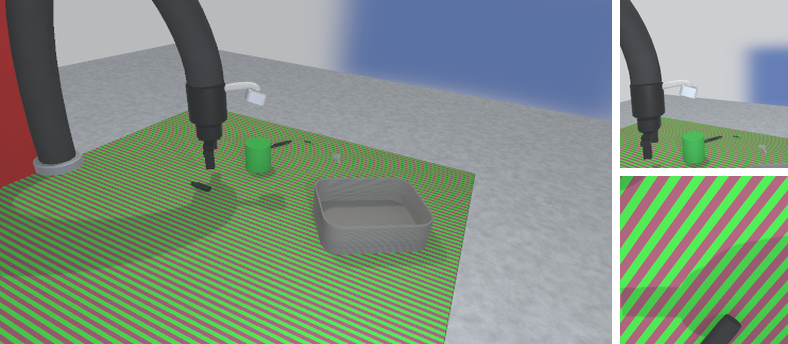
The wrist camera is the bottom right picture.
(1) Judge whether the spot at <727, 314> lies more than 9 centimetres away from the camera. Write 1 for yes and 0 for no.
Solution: 1
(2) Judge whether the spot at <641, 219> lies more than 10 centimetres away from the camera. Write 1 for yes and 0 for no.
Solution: 1
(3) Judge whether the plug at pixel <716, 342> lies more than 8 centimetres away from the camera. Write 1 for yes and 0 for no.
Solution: 1
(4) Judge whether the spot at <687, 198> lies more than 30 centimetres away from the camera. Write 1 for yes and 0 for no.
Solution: 0
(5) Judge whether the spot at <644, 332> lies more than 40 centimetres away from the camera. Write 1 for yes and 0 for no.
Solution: 0
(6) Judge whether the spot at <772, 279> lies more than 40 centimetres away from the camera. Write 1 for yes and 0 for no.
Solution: 0
